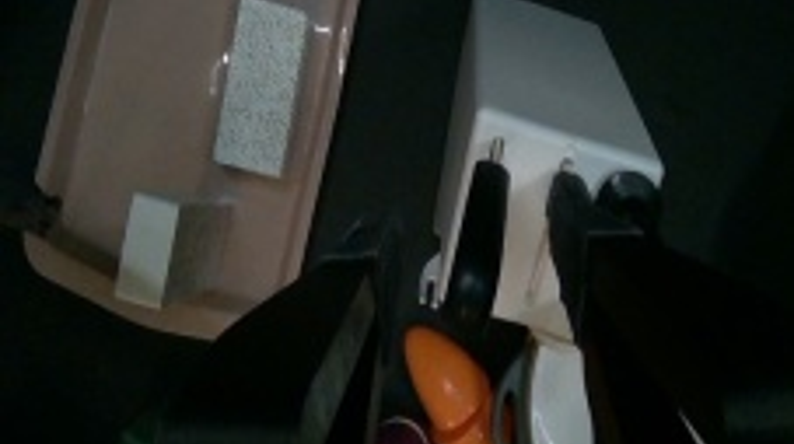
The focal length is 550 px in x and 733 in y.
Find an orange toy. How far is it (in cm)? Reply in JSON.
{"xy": [438, 375], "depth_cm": 29.3}
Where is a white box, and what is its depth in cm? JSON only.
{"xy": [533, 110], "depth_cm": 20.5}
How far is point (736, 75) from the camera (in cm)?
34.7
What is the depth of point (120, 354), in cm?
30.6
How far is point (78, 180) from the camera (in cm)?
30.9
